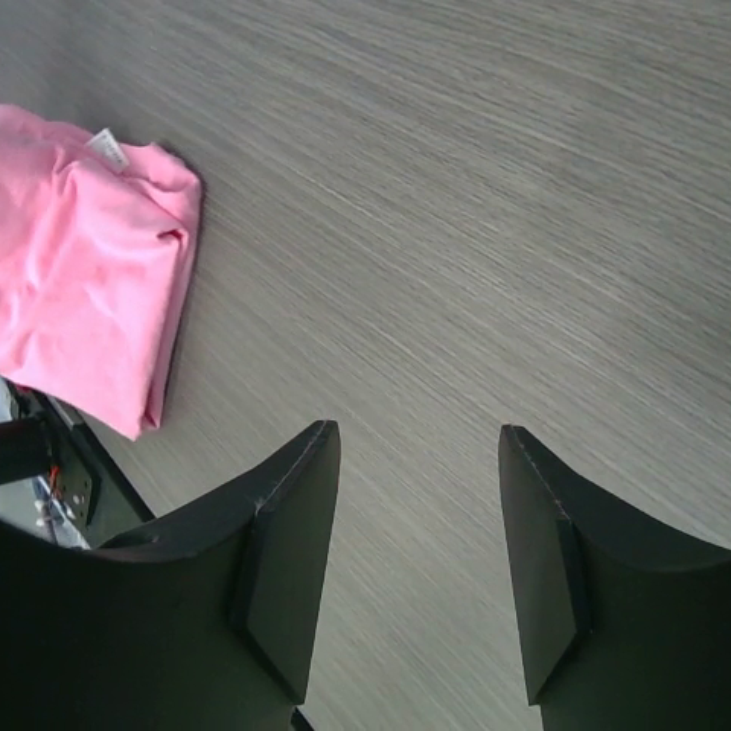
Query: What's the horizontal offset of the pink cloth at pixel (x=67, y=255) from the tool tip in this view in centimetres?
Result: Looks like 26.3 cm left.
Query: What's the forward offset of the pink cloth at pixel (x=67, y=255) from the fingertips along the tool axis in centimetres?
Result: That'd be 25.8 cm.
